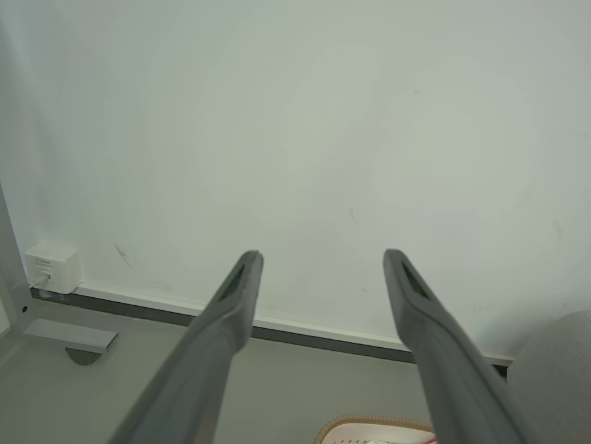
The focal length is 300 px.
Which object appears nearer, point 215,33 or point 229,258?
point 215,33

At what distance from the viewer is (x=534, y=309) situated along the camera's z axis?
26.57 inches

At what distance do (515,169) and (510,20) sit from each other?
0.25 meters

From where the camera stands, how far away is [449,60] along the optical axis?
0.48m

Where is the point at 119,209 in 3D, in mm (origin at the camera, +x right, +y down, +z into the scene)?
(-367, -25, 648)

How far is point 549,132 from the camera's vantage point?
513mm

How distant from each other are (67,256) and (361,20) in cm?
74.7

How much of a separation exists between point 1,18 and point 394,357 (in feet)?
3.49

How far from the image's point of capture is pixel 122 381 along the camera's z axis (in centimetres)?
60.9

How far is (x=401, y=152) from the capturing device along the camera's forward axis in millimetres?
551

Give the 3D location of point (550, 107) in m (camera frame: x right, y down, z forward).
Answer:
(0.448, -0.203, 0.496)

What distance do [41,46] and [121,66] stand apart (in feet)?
0.47

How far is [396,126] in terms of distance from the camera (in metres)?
0.53

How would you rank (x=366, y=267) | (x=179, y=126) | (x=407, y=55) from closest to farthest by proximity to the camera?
(x=407, y=55) → (x=179, y=126) → (x=366, y=267)

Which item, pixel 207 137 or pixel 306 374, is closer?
pixel 207 137

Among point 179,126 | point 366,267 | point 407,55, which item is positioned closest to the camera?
point 407,55

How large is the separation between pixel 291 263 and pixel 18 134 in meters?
0.59

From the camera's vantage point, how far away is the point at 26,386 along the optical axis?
564mm

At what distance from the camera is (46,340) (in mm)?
592

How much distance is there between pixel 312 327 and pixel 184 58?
62.2 centimetres

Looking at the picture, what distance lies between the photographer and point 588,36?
44.6 cm

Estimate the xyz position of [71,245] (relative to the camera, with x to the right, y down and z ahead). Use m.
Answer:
(-0.507, 0.054, 0.696)

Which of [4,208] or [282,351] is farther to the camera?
[282,351]
